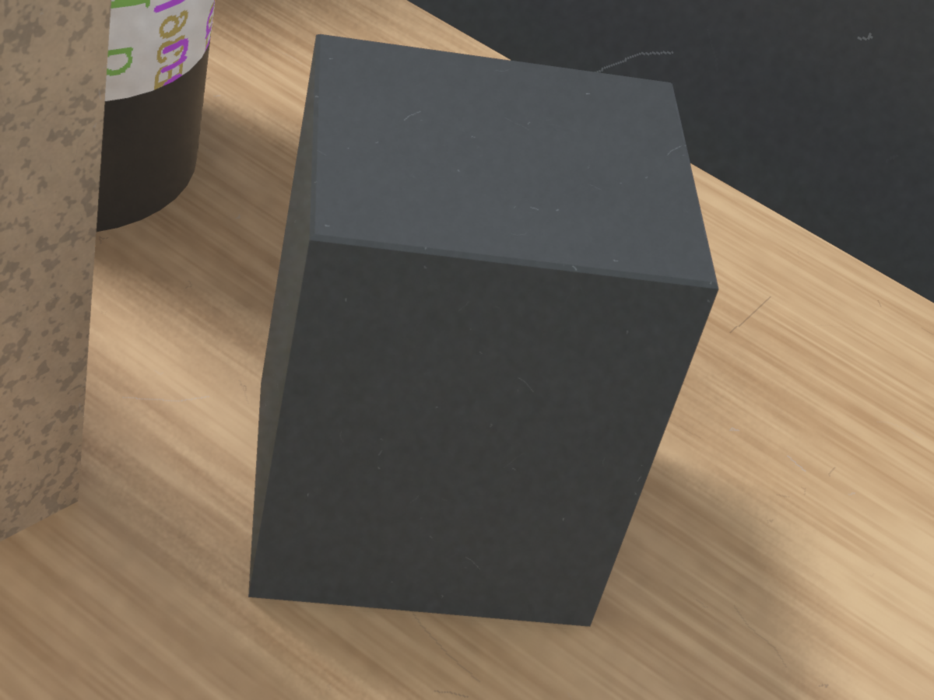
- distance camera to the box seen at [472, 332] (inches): 12
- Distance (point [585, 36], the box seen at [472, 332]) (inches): 12
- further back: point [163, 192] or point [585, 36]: point [585, 36]
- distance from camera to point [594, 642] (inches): 15
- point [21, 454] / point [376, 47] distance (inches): 4
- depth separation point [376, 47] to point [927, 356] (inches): 5
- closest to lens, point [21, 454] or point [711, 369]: point [21, 454]
